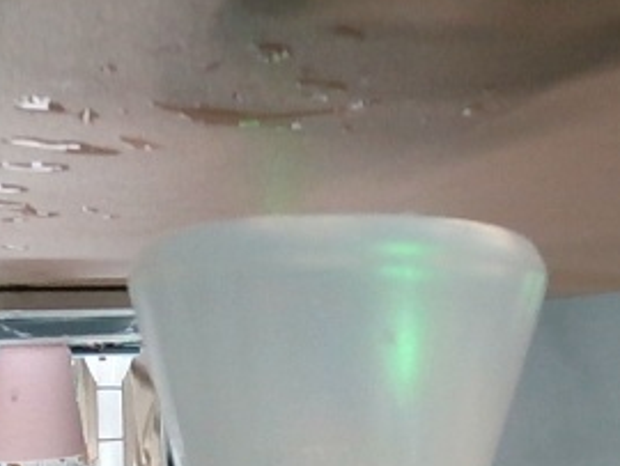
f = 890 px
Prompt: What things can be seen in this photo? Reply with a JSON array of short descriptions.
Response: ["translucent cup-shaped object with a green glow", "brownish surface with wet-looking marks", "pink cup-shaped object", "white tiles"]

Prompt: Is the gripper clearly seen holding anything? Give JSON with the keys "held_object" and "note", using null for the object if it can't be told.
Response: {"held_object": null, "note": "No gripper fingers can be clearly made out, so it can't be told whether anything is held."}

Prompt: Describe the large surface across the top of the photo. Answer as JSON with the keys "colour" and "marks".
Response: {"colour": "brownish", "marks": "shiny, wet-looking spots and streaks"}

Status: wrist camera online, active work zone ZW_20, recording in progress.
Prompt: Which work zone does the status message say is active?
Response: The active work zone is ZW_20.

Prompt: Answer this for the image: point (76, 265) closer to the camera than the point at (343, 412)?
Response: No.

